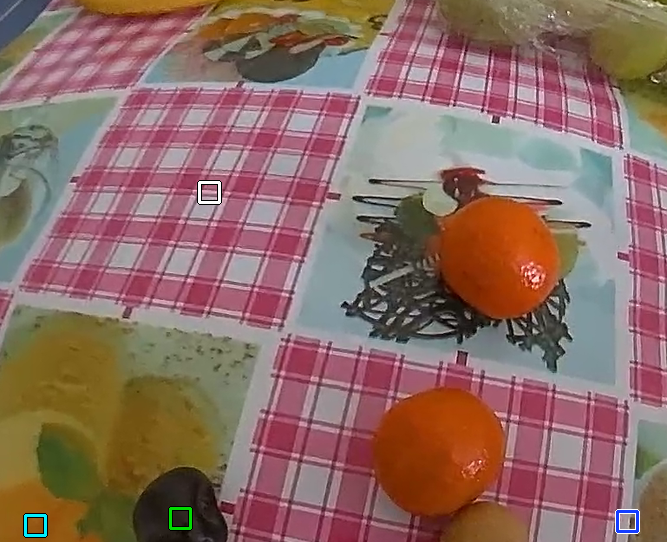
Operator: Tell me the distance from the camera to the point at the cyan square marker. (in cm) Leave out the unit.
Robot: 15.0
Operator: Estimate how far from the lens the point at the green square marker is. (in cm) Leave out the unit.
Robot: 13.1
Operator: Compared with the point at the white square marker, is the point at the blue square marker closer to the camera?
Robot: Yep
